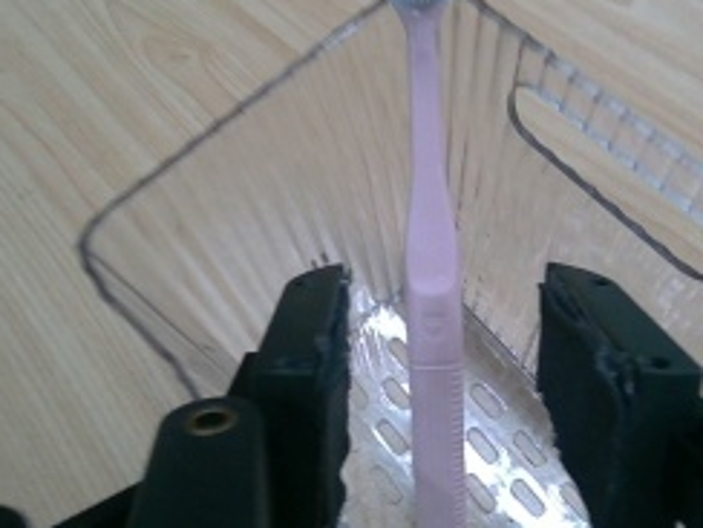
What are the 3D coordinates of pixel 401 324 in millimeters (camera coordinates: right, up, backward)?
(18, -21, -214)

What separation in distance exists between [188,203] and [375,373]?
3.96 inches

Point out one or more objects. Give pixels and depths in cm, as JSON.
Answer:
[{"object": "pink toothbrush", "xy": [430, 255], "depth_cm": 11.7}]

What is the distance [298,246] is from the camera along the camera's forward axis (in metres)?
0.164

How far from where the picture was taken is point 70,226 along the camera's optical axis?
0.254 metres

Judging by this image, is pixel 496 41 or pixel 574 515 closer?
pixel 496 41

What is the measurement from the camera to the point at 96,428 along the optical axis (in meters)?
0.212

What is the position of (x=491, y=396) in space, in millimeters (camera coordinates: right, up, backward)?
(45, -43, -198)

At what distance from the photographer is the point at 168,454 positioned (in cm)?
6.5

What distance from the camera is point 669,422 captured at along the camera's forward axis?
0.071 m

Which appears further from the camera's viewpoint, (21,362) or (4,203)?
(4,203)

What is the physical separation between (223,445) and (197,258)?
81mm

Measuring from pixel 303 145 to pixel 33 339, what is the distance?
0.148 metres

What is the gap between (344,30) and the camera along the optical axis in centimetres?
12.6

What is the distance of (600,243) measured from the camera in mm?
131

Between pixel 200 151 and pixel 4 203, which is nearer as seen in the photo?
pixel 200 151

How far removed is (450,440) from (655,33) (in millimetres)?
226

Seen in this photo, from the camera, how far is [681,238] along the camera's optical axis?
0.369 feet
